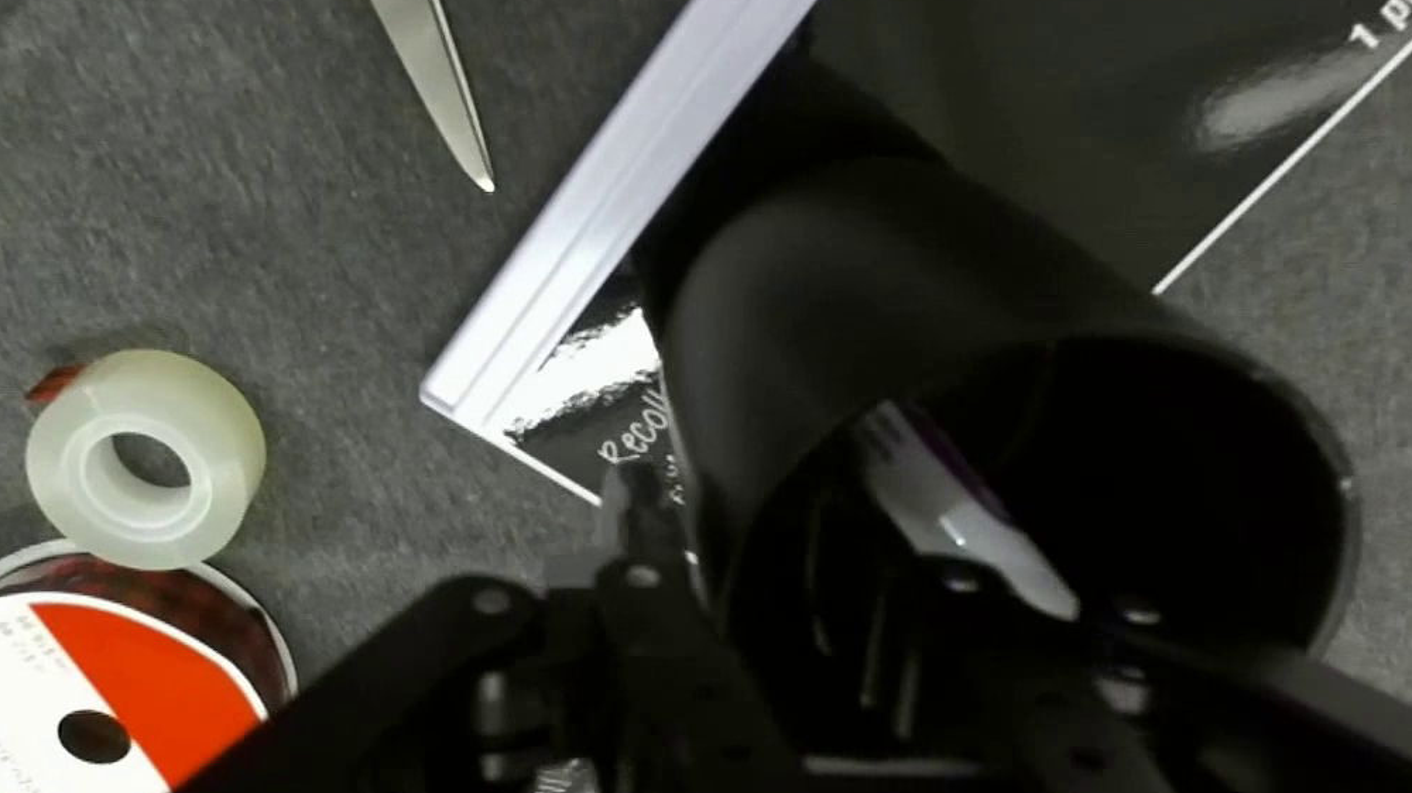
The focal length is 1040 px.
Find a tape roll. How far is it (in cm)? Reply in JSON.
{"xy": [143, 392], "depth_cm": 25.1}
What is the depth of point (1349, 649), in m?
0.290
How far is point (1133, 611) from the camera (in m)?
0.120
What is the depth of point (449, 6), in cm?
22.4
